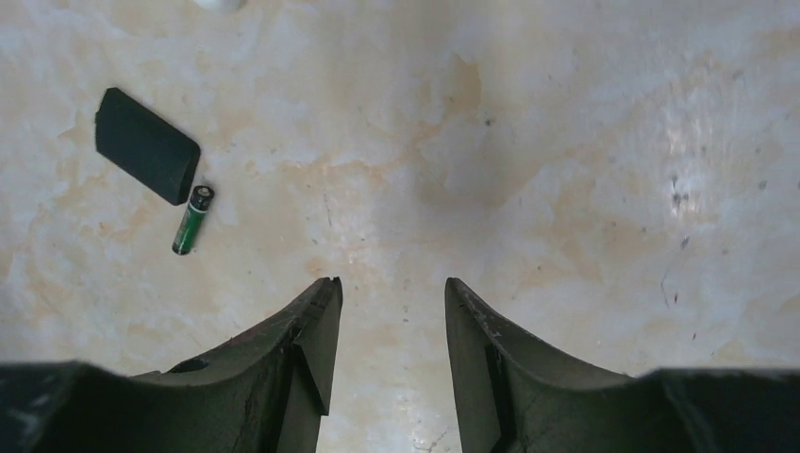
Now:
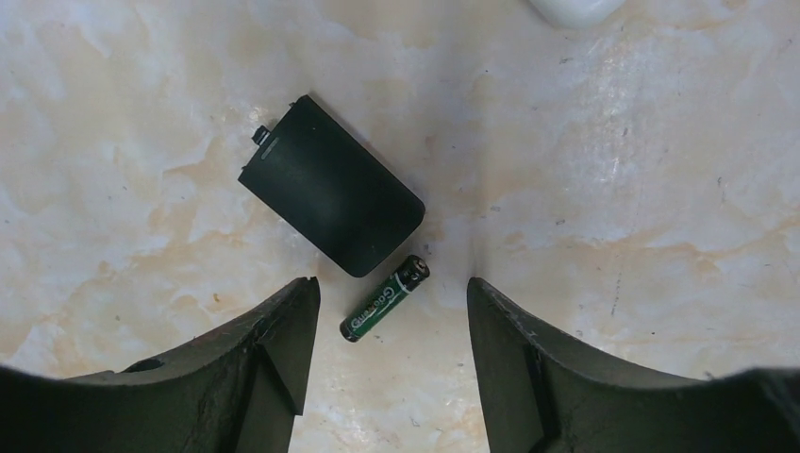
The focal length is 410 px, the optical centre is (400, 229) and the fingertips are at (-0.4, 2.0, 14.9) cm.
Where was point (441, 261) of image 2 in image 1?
[214, 187]
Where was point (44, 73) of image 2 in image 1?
out of view
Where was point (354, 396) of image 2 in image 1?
[196, 302]
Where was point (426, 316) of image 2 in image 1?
[218, 232]
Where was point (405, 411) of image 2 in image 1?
[227, 315]
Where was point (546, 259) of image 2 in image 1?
[274, 180]
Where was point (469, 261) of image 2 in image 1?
[229, 186]
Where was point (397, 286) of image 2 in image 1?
[191, 209]
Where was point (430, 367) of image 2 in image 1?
[233, 275]
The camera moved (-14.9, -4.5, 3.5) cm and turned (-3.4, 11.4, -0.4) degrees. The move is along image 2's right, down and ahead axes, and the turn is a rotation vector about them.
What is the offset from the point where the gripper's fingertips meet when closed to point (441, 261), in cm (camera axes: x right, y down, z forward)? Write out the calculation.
Match in image 1: (214, 187)
Lens distortion: small
Corrected for the turn = (214, 187) rotated by (3.4, -11.4, 0.4) degrees = (102, 154)
Disparity in x = 102 − 441 = -339 px
Pixels from centre = 102 − 400 = -298 px
Depth = (focal length × move right − pixels from centre × move ahead) / disparity = (410 × (-14.9) − (-298) × 3.5) / (-339) = (-6109 − (-1043)) / (-339) = -5066 / (-339) = 14.9 cm
Right of the camera = (x − centre x) × depth / focal length = (441 − 400) × 14.9 / 410 = 1.5 cm
Down from the camera = (y − centre y) × depth / focal length = (261 − 229) × 14.9 / 410 = 1.2 cm
Offset = (right, down, depth) − fingertips = (1.5, 1.2, 14.9) − (-0.4, 2.0, 14.9) = (1.9, -0.8, 0.0) cm
Is that point where the fingertips would close? maybe
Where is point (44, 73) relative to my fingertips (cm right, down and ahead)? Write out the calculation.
Match in image 1: out of view, so can't triangulate
Depth by eye ≈ 13.8 cm
Right of the camera ≈ -12.2 cm
Down from the camera ≈ -5.3 cm
Offset = (right, down, depth) − fingertips = (-12.2, -5.3, 13.8) − (-0.4, 2.0, 14.9) = (-11.8, -7.3, -1.1) cm
Is that point where the fingertips would close? no
